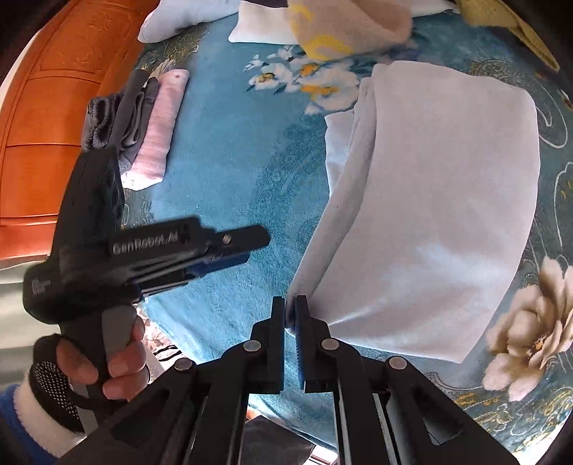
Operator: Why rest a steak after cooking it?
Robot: Resting helps the meat keep more of its juices when it is cut.
Operator: Out of the pale blue-white garment at pixel (430, 200) and the teal floral blanket at pixel (229, 150), which is closer in?
Robot: the pale blue-white garment
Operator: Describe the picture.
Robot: A hand holds a black gripper whose tips are at a pale folded cloth on a blue floral blanket, with other folded fabrics and an orange sofa nearby.
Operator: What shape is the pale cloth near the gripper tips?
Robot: Roughly rectangular
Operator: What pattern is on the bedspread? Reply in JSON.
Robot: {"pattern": "floral"}
